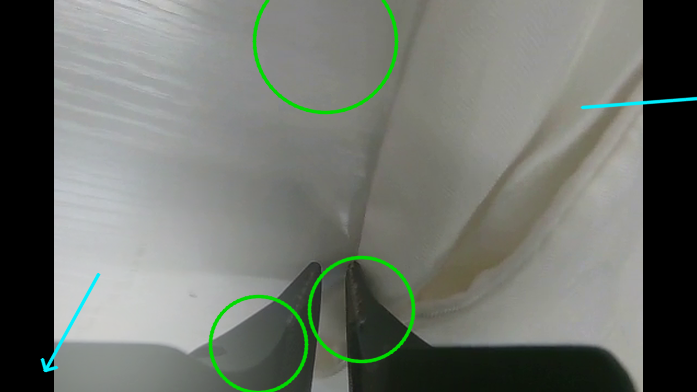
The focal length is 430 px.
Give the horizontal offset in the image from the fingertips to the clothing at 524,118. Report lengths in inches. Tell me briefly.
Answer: Close to 2.4 inches right.
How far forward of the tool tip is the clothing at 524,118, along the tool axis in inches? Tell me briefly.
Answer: 1.2 inches ahead.
